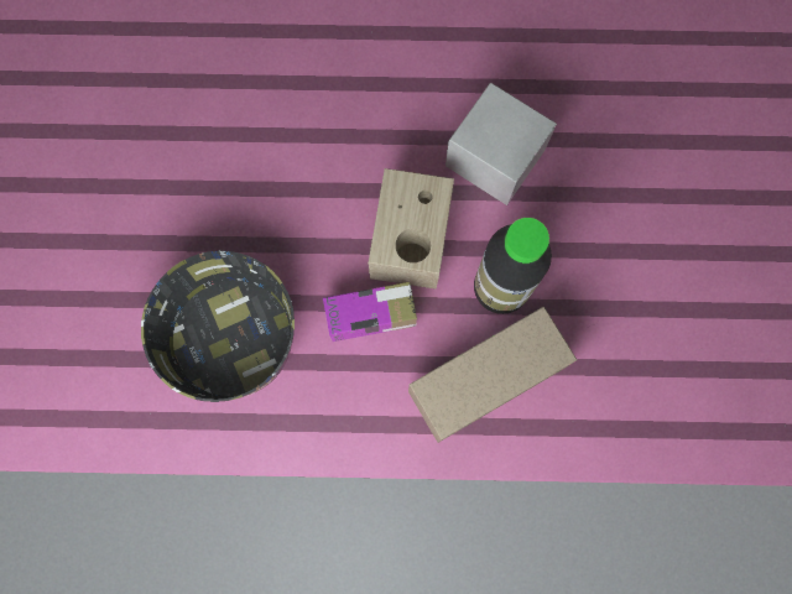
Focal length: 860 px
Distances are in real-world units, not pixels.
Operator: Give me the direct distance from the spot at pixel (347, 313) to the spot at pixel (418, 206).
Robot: 10.8 cm
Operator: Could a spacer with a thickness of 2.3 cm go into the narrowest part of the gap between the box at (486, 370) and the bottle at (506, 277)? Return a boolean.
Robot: false
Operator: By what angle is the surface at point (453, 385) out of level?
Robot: 0 deg
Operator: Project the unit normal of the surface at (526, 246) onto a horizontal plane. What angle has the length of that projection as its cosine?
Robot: 90 deg
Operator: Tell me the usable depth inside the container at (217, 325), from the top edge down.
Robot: 5.9 cm
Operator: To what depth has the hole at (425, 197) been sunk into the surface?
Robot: 2.0 cm
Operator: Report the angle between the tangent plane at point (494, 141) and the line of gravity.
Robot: 90 deg
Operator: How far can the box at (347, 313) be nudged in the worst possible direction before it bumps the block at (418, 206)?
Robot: 0.6 cm
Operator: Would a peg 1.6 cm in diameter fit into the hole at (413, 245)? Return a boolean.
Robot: true
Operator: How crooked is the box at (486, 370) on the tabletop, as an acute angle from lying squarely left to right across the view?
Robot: 30 deg
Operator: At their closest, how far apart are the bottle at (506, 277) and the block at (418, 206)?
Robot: 3.2 cm
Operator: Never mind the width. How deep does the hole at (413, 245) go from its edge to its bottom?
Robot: 4.5 cm
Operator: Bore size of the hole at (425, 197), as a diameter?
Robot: 1.2 cm
